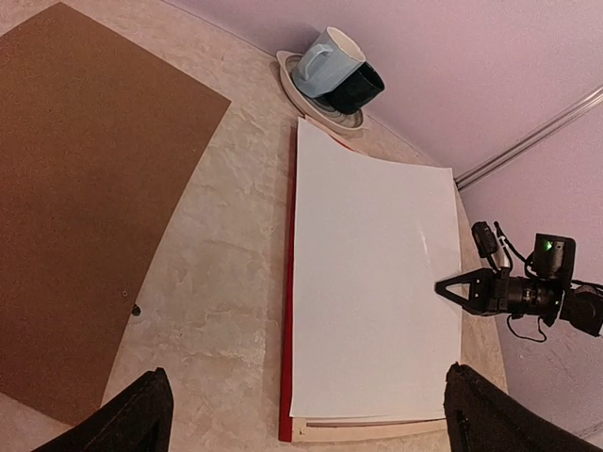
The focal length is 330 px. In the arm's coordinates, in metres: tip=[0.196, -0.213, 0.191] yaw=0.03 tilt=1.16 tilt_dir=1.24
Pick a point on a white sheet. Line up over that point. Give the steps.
White sheet: at (378, 338)
Going straight down, the gripper lands at: (155, 398)
Gap right in the picture ≈ 0.250 m
Gap up in the picture ≈ 0.085 m
Picture right, in the arm's axes = (cos(yaw), sin(yaw)) = (cos(0.03), sin(0.03)) = (1.000, 0.030)
Picture up, in the arm's axes = (-sin(yaw), cos(yaw)) = (-0.030, 1.000)
Move = gap right × picture right + gap up × picture up = 0.250 × (1.000, 0.030) + 0.085 × (-0.030, 1.000) = (0.247, 0.092) m
New position = tip + move = (0.196, -0.213) + (0.247, 0.092) = (0.443, -0.121) m
Distance to move = √(0.247² + 0.092²) = 0.264 m
Lined up to begin with (within 0.02 m)? 0.264 ≥ 0.02, so no
